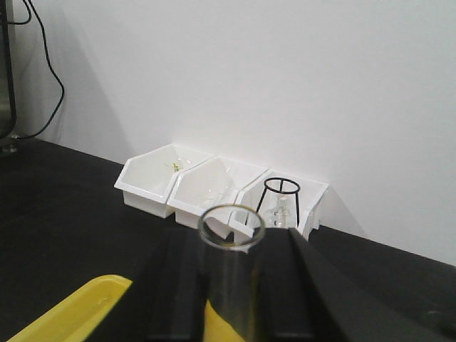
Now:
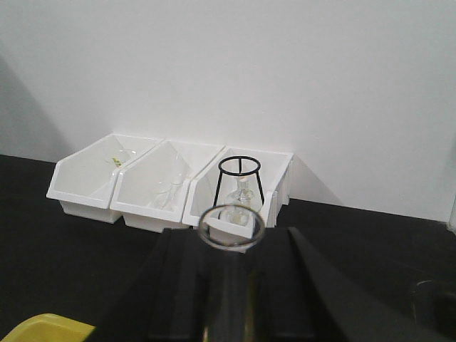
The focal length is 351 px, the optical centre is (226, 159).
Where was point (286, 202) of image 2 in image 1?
[317, 227]
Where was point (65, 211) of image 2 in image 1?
[125, 202]
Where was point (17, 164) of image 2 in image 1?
[83, 158]
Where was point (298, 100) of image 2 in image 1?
[341, 139]
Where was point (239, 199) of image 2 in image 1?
[275, 215]
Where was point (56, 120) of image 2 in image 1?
[125, 126]
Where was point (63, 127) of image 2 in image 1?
[129, 132]
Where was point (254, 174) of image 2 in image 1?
[294, 195]
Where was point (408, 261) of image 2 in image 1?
[422, 293]
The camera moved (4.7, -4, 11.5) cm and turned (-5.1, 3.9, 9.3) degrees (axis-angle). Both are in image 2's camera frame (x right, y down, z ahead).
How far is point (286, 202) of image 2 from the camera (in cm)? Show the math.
Same point in image 1: (317, 227)
Lens distortion: small
Without the rotation = (317, 227) rotated by (5.1, -3.9, -9.3) degrees = (298, 181)
Parallax in y = 181 − 202 = -21 px
Pixels from centre = 181 − 159 = 22 px
Depth = (focal length × move down − pixels from centre × move ahead) / parallax = (351 × (-4) − 22 × 11.5) / (-21) = (-1404 − 253) / (-21) = -1657 / (-21) = 78.9 cm
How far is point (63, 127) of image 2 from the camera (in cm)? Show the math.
Same point in image 1: (129, 132)
Lens distortion: small
Without the rotation = (129, 132) rotated by (5.1, -3.9, -9.3) degrees = (96, 118)
Parallax in x = 96 − 63 = 33 px
Pixels from centre = 96 − 226 = -130 px
Depth = (focal length × move right − pixels from centre × move ahead) / parallax = (351 × 4.7 − (-130) × 11.5) / 33 = (1649.7 − (-1495)) / 33 = 3144.7 / 33 = 95.3 cm
